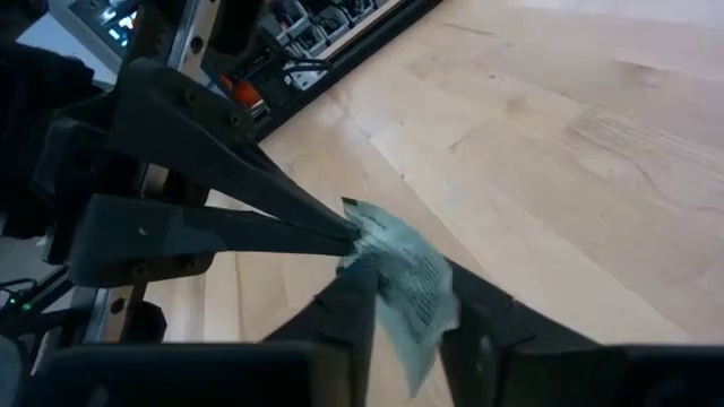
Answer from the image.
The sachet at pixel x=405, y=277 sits 0.012 meters from the gripper's fingertips.
